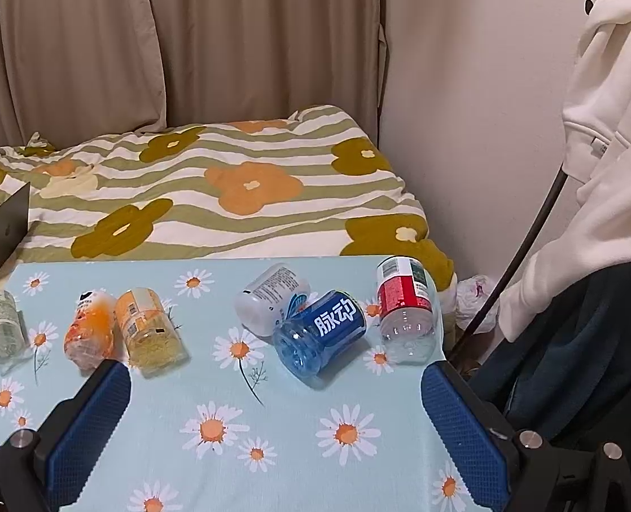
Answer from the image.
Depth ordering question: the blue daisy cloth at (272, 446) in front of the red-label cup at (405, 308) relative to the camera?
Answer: yes
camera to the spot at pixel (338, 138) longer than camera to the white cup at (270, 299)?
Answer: yes
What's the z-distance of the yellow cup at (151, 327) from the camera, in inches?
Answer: Close to 12.8 in.
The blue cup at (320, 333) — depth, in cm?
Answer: Its depth is about 33.9 cm.
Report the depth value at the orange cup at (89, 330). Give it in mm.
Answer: The depth is 316 mm.
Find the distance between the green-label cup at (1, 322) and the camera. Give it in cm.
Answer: 30.0 cm from the camera.
